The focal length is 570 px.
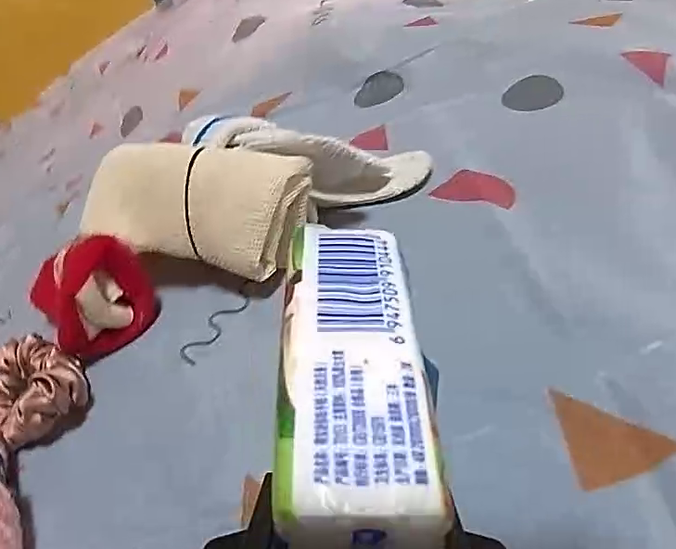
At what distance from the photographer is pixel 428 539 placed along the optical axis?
7.3 centimetres

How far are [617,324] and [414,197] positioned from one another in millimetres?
106

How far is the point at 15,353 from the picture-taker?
8.75 inches

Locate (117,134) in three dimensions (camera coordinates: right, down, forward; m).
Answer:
(-0.202, -0.132, 0.487)

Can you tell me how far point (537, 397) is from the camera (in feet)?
0.448

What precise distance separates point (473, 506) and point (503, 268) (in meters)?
0.082

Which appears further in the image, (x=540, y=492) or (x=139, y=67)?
(x=139, y=67)

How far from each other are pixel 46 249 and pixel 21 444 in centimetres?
18.6

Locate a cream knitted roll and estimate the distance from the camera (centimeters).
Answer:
(199, 206), 21.3 centimeters

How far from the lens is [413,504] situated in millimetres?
72

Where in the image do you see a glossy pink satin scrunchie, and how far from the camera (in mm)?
(37, 387), 203 mm

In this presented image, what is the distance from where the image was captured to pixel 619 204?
0.180 metres

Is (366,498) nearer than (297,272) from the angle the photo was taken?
Yes

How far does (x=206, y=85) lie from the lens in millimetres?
425

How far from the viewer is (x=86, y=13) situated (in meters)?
0.841

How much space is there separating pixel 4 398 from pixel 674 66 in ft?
1.139

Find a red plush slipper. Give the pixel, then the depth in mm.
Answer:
[97,294], 212 mm

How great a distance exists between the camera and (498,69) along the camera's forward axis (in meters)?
0.290

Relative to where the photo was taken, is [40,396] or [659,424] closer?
[659,424]

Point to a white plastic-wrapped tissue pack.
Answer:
(357,396)

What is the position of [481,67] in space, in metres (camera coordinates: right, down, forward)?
(0.079, -0.117, 0.297)
